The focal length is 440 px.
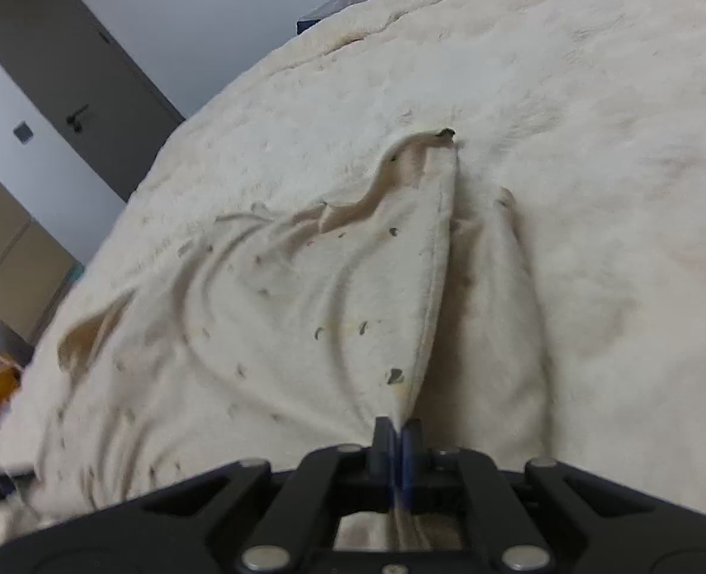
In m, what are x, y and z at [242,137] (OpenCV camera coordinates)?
(-0.218, -0.293, 0.814)

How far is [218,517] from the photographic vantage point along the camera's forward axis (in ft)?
0.210

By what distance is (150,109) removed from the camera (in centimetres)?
248.6

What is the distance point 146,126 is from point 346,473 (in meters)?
2.891

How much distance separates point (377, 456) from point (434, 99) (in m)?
0.421

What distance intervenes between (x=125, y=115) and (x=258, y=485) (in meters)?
2.858

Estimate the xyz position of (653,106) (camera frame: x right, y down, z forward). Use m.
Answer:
(0.204, -0.134, 0.239)

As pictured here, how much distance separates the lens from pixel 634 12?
34.2 cm

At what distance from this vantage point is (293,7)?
1985 millimetres

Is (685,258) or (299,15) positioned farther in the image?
(299,15)

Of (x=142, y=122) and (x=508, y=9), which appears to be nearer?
(x=508, y=9)

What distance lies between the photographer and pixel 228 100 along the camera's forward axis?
3.825 feet

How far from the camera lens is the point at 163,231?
2.353 feet

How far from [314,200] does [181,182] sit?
1.894 feet

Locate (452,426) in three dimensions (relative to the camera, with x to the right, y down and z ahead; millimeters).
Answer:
(39, 56, 168)

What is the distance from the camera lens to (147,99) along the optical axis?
248.4cm

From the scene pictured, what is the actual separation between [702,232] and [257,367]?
0.257 m

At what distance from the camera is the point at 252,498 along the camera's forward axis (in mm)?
77

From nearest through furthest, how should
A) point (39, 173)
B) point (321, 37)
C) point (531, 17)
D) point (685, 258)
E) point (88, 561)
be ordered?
point (88, 561)
point (685, 258)
point (531, 17)
point (321, 37)
point (39, 173)

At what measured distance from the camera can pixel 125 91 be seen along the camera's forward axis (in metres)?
2.346

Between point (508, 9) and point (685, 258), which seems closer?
point (685, 258)

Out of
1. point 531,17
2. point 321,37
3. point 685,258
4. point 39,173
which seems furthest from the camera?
point 39,173

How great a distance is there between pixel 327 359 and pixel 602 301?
140mm
